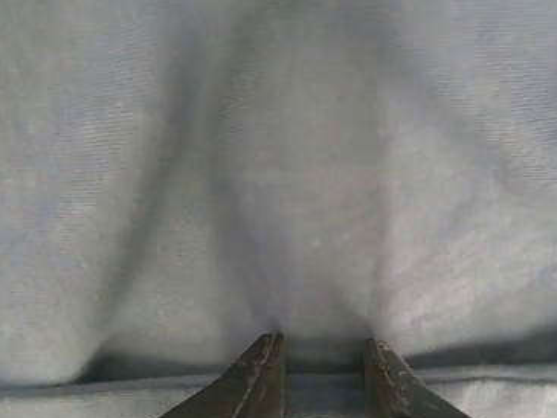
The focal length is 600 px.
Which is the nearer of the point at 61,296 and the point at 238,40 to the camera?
the point at 238,40

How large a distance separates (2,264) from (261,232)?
0.191 ft

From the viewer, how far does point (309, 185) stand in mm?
128

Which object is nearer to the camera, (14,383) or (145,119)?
(145,119)

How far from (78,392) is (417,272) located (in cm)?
8.9

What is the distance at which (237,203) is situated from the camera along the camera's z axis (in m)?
0.13

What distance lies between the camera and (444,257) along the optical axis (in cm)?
13.5

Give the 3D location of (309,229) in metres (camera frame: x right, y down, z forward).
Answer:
(0.007, 0.005, 0.133)

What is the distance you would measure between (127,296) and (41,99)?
0.155ft

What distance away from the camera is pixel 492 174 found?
126 millimetres

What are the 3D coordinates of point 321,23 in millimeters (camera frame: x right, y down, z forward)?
(8, -34, 115)

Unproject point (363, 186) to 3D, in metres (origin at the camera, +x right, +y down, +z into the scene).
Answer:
(0.019, -0.005, 0.129)

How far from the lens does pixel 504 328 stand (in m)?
0.14

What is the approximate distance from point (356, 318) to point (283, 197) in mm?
36

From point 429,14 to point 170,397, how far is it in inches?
4.18

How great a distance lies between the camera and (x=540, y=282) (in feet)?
0.45

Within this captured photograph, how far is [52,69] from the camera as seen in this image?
0.12 metres

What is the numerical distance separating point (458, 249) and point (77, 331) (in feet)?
0.30

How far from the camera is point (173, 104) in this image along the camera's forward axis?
0.12m

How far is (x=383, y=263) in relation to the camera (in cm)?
13.6
